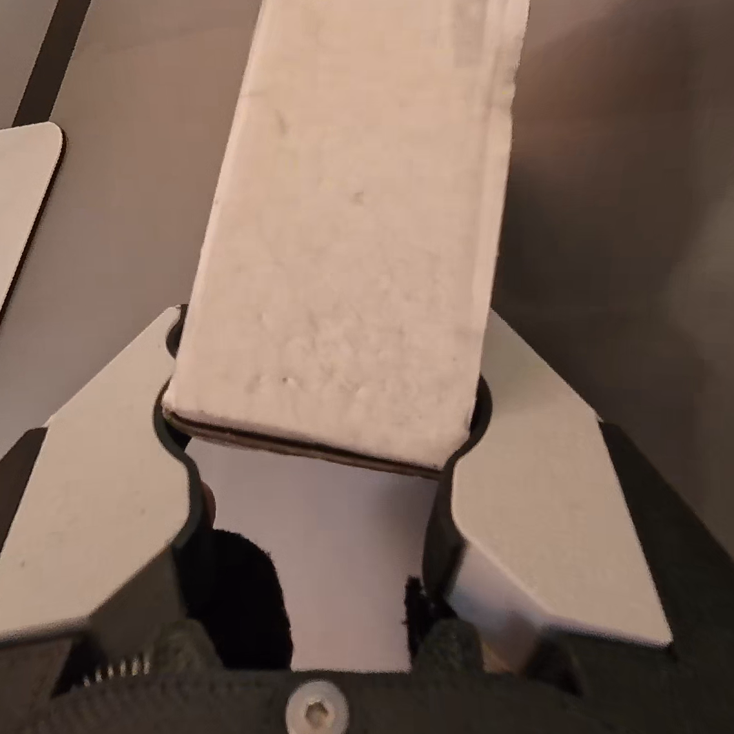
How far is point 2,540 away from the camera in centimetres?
6.6

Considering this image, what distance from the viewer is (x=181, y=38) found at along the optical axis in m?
0.31

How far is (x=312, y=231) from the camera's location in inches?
3.53

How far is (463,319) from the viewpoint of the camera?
90 mm

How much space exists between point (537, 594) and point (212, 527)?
16.8 centimetres

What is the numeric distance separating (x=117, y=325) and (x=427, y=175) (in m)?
0.23

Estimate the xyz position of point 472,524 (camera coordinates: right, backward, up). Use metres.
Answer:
(0.014, -0.074, -0.021)

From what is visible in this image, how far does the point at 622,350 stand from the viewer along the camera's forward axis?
17.2cm

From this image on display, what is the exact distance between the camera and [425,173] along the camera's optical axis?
0.304ft

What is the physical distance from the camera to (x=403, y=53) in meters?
0.10

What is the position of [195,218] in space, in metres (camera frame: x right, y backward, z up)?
(-0.091, -0.264, 0.079)

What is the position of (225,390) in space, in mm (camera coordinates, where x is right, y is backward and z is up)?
(-24, -85, -4)

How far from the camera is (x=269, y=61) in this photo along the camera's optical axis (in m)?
0.09

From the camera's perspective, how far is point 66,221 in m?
0.31
